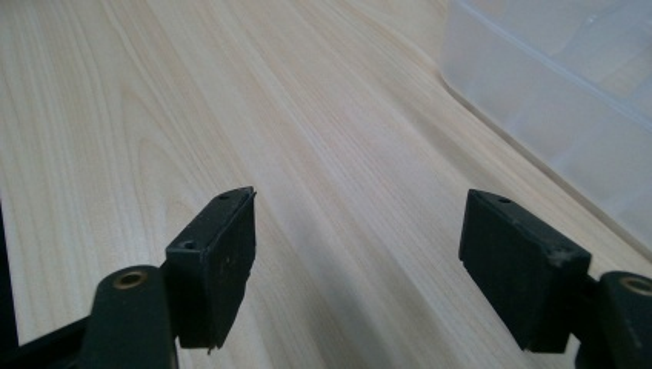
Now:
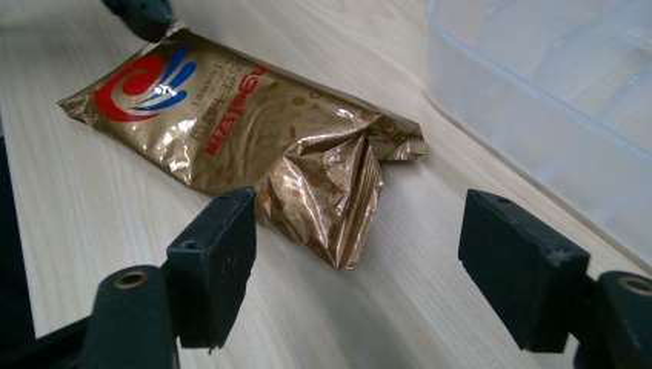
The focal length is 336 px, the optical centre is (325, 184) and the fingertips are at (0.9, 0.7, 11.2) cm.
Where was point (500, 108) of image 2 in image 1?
[519, 89]
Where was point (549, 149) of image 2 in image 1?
[568, 135]
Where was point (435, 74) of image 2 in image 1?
[452, 51]
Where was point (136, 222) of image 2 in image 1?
[126, 188]
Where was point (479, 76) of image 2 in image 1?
[500, 53]
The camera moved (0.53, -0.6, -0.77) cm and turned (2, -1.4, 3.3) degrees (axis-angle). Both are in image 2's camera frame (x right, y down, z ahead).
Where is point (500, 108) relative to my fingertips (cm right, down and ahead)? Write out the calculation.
In image 1: (519, 89)
Lens distortion: small
With the camera's turn undone = (519, 89) rotated by (-2, 1.4, -3.3) degrees = (523, 89)
Parallax in x = 523 − 500 = 23 px
Pixels from centre = 523 − 325 = 198 px
Depth = (focal length × move right − pixels from centre × move ahead) / parallax = (336 × 0.53 − 198 × (-0.77)) / 23 = (178.08 − (-152.46)) / 23 = 330.54 / 23 = 14.4 cm
Right of the camera = (x − centre x) × depth / focal length = (500 − 325) × 14.4 / 336 = 7.5 cm
Down from the camera = (y − centre y) × depth / focal length = (108 − 184) × 14.4 / 336 = -3.3 cm
Offset = (right, down, depth) − fingertips = (7.5, -3.3, 14.4) − (0.9, 0.7, 11.2) = (6.6, -4.0, 3.2) cm
Would the fingertips close on that exact spot? no
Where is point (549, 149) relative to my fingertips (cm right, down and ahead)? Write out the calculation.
In image 1: (568, 135)
Lens distortion: small
With the camera's turn undone = (568, 135) rotated by (-2, 1.4, -3.3) degrees = (576, 132)
Parallax in x = 576 − 549 = 27 px
Pixels from centre = 576 − 325 = 251 px
Depth = (focal length × move right − pixels from centre × move ahead) / parallax = (336 × 0.53 − 251 × (-0.77)) / 27 = (178.08 − (-193.27)) / 27 = 371.35 / 27 = 13.8 cm
Right of the camera ≈ 9.4 cm
Down from the camera ≈ -1.4 cm
Offset = (right, down, depth) − fingertips = (9.4, -1.4, 13.8) − (0.9, 0.7, 11.2) = (8.5, -2.1, 2.6) cm
Would the fingertips close on that exact spot? no
